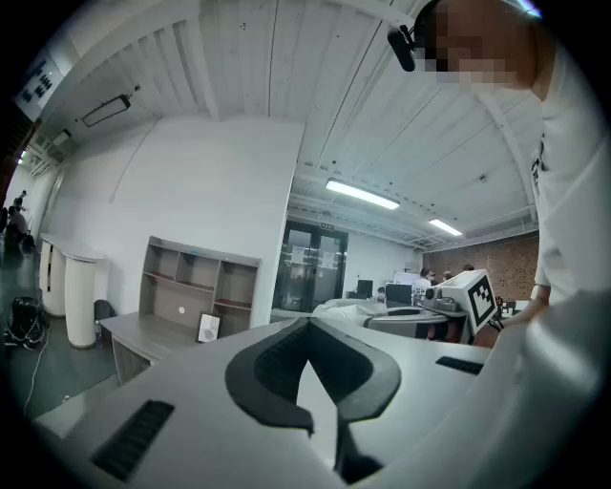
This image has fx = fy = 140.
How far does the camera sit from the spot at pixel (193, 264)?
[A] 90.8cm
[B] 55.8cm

A

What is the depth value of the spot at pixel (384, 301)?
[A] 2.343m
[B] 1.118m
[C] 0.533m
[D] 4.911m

A

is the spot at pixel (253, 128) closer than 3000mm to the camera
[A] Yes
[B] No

A

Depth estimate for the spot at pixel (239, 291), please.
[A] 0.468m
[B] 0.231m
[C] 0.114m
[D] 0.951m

D

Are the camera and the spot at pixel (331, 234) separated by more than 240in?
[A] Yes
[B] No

B

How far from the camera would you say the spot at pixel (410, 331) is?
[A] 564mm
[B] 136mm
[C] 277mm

B

